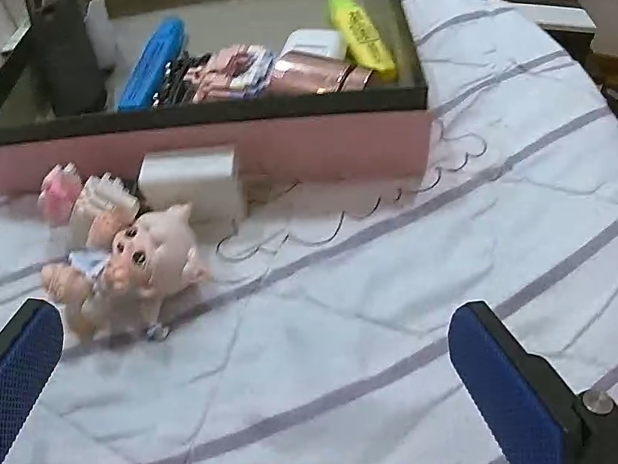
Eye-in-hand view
Prompt: In the camera image, is the white box at (196,182) up or down from the doll?
Response: up

Prompt: Is the white box at (196,182) narrow enough relative to a 2 cm gripper opening?
Response: no

Prompt: left or right: which way must the white box at (196,182) shift to be centred horizontally in the frame?
Response: right

